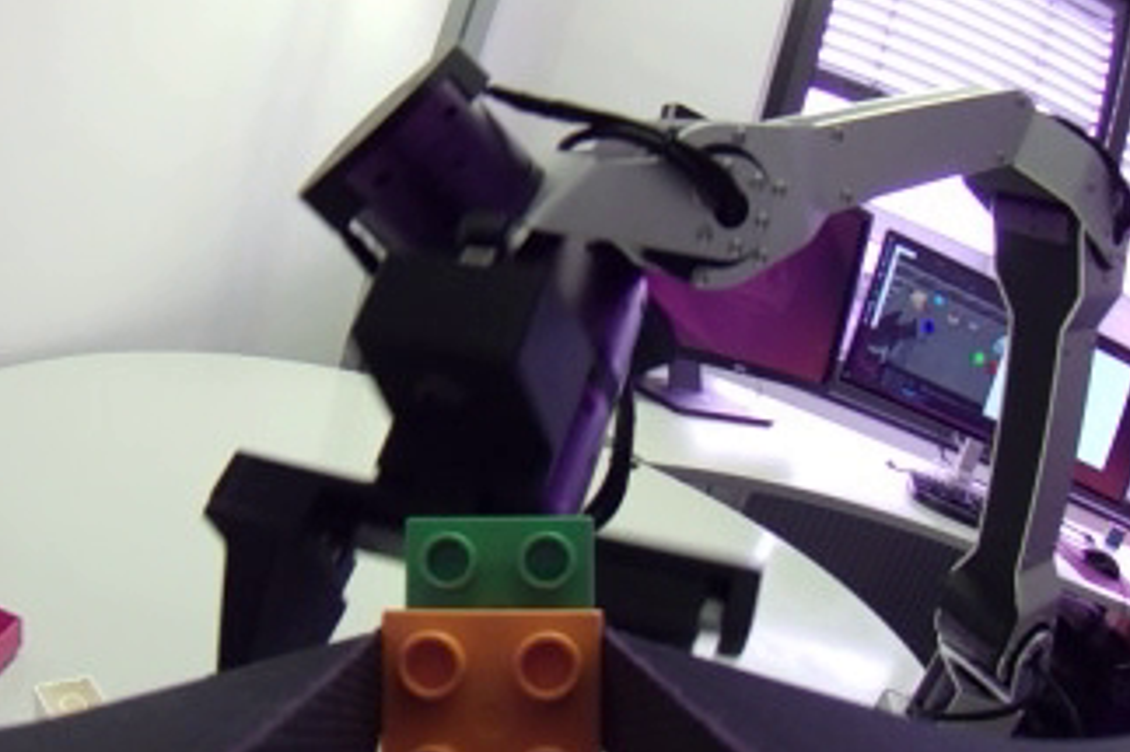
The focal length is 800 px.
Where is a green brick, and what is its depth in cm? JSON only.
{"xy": [488, 564], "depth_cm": 12.4}
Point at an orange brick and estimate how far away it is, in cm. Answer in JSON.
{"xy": [488, 669], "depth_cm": 10.8}
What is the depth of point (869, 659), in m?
0.67
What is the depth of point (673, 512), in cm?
91.5
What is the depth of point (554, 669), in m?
0.11
